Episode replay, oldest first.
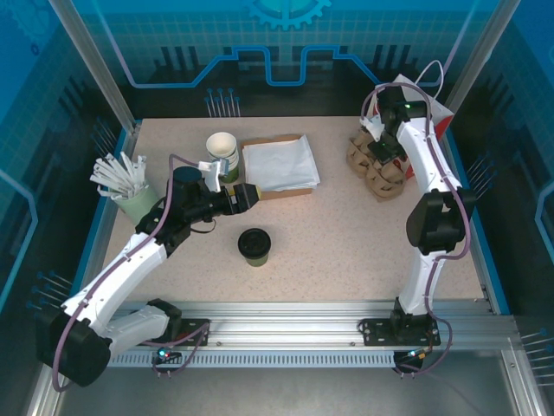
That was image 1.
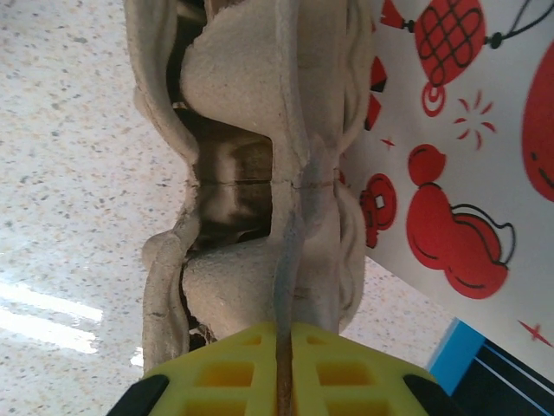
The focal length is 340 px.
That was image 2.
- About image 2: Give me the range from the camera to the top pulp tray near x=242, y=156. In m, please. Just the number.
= 0.123
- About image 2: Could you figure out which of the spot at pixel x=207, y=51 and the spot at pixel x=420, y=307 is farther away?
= spot at pixel x=420, y=307
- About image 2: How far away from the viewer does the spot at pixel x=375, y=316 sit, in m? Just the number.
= 0.320
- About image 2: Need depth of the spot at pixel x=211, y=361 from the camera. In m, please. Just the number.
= 0.069
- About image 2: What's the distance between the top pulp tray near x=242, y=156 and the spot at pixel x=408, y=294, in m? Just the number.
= 0.264
